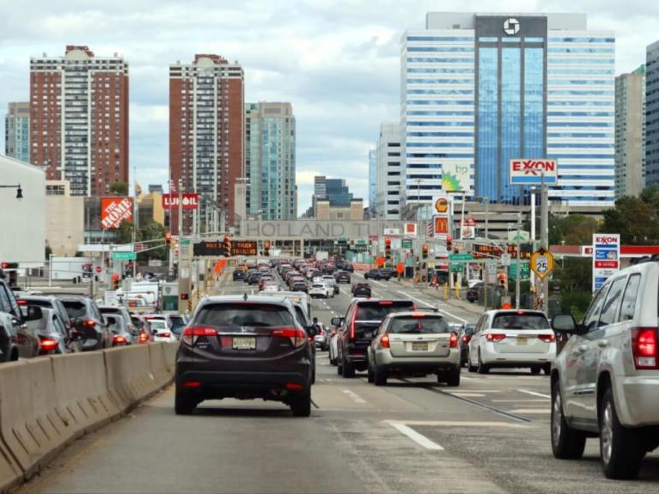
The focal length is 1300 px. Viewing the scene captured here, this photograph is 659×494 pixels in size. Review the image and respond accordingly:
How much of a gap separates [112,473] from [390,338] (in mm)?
16218

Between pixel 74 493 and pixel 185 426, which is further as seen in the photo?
pixel 185 426

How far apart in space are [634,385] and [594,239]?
50.0 meters

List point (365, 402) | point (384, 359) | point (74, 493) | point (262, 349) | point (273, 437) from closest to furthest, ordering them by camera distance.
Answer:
point (74, 493) < point (273, 437) < point (262, 349) < point (365, 402) < point (384, 359)

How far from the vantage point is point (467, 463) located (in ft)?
39.1

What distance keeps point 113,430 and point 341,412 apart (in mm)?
4405

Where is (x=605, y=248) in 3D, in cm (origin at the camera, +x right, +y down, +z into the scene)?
(1249, 8, 5885)

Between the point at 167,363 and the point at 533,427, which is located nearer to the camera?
the point at 533,427

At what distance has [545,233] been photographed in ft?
198

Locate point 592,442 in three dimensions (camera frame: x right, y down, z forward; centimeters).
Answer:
(304, 225, 1502)

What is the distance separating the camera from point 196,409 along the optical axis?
1924 cm

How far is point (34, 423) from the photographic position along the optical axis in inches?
469

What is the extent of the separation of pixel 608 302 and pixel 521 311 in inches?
853

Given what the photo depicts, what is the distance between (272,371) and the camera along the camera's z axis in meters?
17.2

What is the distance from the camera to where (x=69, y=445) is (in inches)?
528

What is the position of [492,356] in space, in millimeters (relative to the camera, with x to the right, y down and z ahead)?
(4145, 2792, 32993)

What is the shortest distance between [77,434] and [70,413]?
0.29 m

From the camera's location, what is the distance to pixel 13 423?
35.6 ft

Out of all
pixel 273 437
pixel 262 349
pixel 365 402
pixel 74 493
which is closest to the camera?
pixel 74 493

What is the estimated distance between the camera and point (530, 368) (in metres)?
34.4

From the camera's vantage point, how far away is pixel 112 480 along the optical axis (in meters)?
10.6

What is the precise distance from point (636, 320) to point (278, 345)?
7747 millimetres
